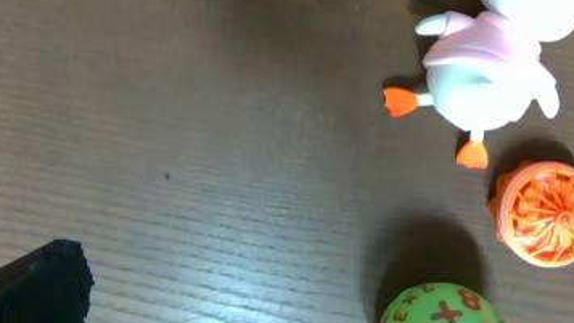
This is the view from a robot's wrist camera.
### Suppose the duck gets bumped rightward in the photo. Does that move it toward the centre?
No.

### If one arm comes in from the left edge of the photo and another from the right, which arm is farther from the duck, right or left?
Left.

